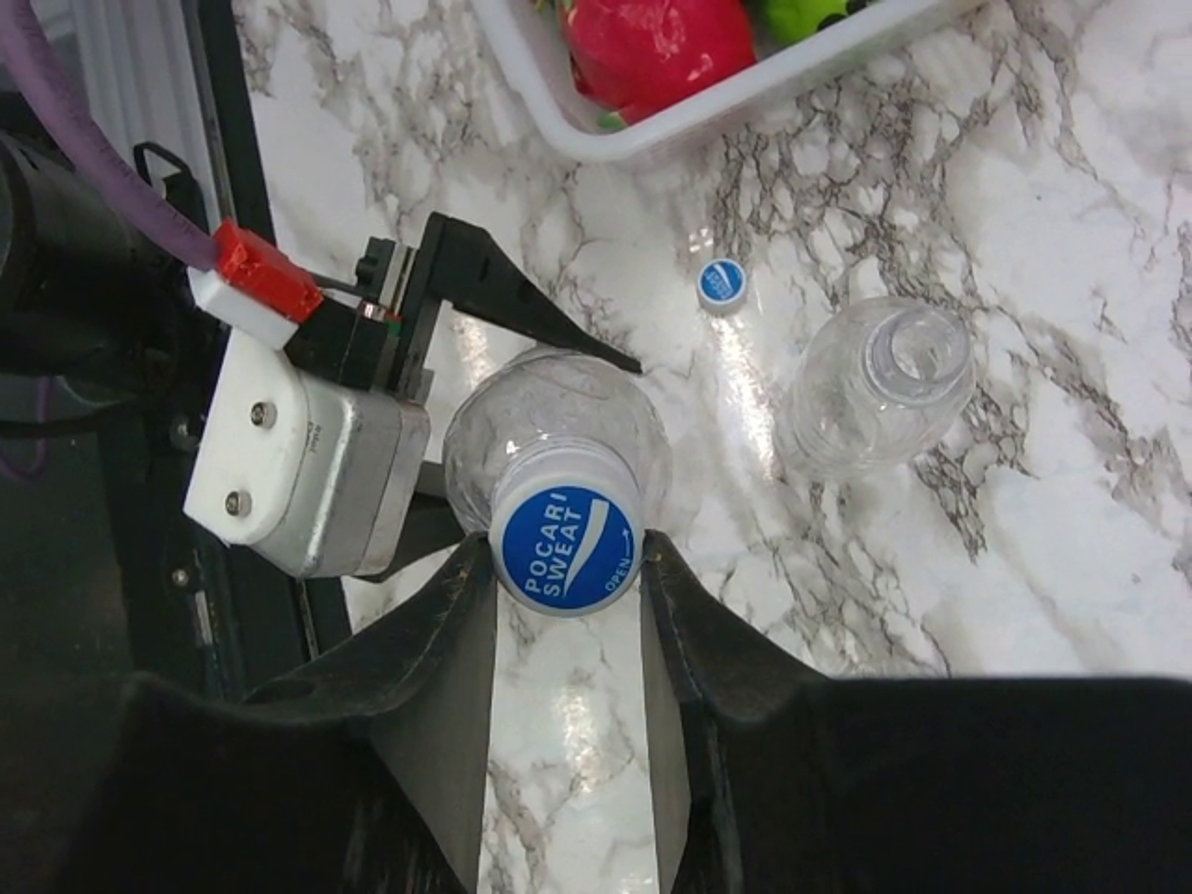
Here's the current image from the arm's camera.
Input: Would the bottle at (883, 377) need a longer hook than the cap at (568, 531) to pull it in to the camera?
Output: yes
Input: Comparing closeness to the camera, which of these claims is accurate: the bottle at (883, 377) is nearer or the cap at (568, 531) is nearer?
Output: the cap is nearer
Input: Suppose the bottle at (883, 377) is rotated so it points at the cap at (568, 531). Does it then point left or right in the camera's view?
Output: left
